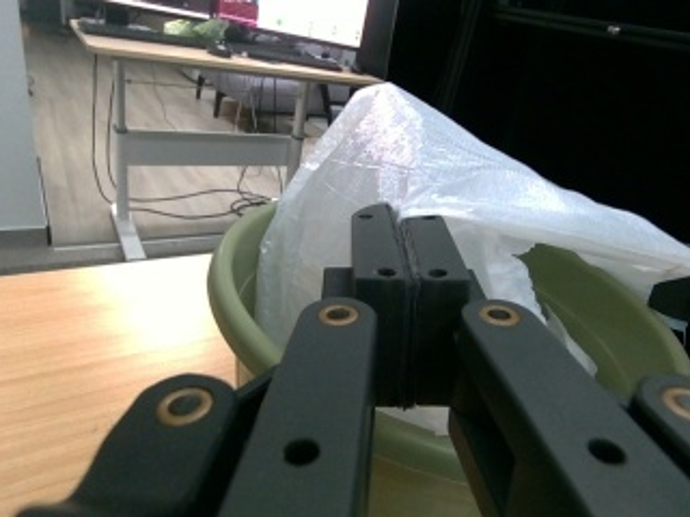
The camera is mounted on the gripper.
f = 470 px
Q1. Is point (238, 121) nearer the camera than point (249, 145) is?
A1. no

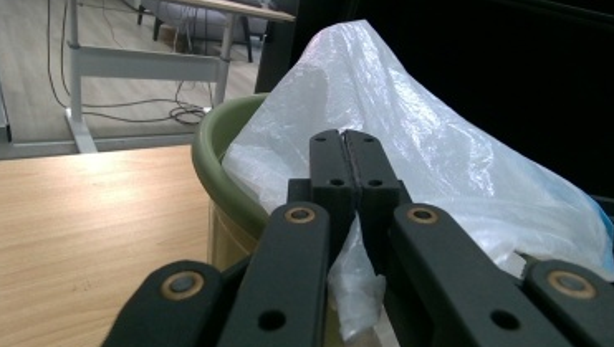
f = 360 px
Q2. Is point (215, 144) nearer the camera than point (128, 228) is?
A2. yes

